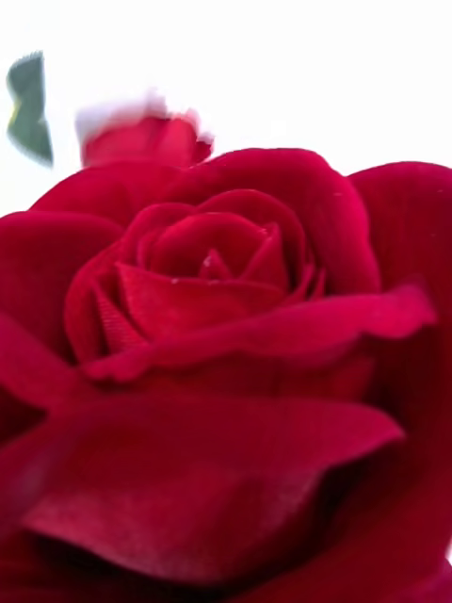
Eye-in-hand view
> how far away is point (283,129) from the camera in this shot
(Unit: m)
0.283
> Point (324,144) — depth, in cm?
28.6
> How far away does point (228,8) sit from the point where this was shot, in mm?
190
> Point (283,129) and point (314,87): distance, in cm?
3.8
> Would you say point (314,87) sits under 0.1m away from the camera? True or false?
false
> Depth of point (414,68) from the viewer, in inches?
9.6
